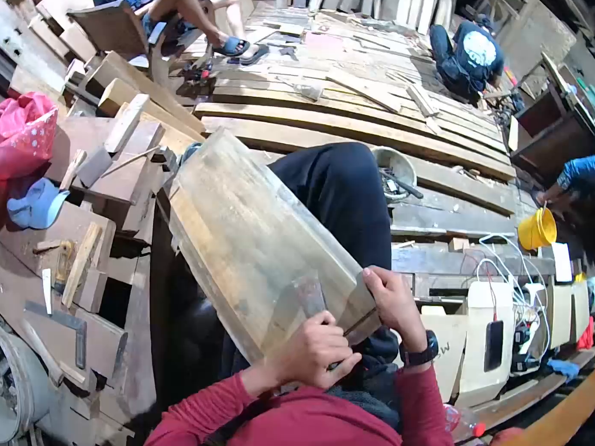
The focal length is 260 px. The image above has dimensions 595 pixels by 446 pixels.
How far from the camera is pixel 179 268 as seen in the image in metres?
0.88

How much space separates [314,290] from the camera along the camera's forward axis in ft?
1.35

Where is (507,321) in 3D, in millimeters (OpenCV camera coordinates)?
(699, 312, 610)

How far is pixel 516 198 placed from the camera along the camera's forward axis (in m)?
1.68

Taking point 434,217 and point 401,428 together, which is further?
point 434,217

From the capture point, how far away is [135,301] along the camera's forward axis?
0.62m

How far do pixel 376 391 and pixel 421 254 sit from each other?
53.3 cm

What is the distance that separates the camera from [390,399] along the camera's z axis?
1.164 feet

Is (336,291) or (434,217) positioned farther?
(434,217)

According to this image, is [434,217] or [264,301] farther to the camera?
[434,217]

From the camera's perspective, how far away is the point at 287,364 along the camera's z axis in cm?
32.5

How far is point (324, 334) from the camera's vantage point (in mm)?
330

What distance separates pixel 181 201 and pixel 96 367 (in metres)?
0.45

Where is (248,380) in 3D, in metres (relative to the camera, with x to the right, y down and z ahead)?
(-0.070, 0.241, 0.345)

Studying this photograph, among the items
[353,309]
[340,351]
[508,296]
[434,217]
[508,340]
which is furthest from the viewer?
[434,217]

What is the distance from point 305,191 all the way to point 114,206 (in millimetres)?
519

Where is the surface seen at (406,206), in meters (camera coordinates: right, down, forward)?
(0.630, -0.095, 1.426)

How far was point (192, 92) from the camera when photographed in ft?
5.13

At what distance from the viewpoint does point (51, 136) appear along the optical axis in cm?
46.4

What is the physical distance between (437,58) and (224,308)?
97.28 inches

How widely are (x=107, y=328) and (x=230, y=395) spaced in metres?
0.30

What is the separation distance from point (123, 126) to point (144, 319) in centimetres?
56.0

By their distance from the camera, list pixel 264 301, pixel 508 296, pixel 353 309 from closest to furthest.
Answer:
pixel 353 309 < pixel 264 301 < pixel 508 296
